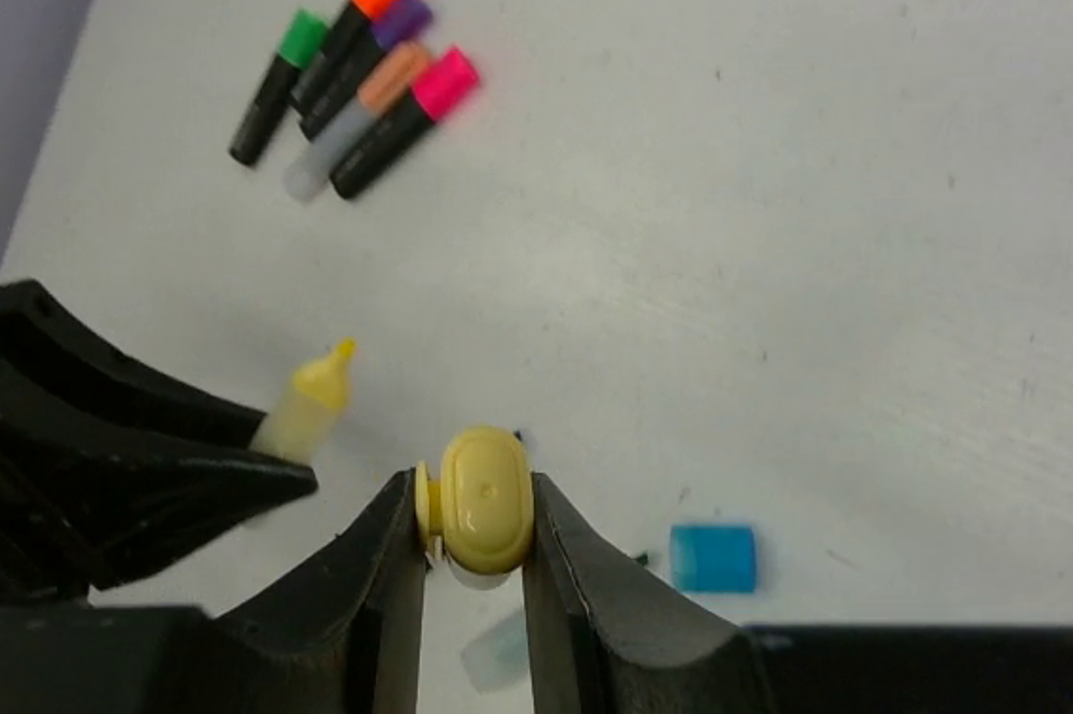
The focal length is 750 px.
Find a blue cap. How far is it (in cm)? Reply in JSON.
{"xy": [409, 14], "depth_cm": 42.0}
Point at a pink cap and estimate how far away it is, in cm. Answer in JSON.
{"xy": [451, 76], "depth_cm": 39.6}
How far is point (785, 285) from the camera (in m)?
0.304
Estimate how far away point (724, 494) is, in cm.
30.5
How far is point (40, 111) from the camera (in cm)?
68.6
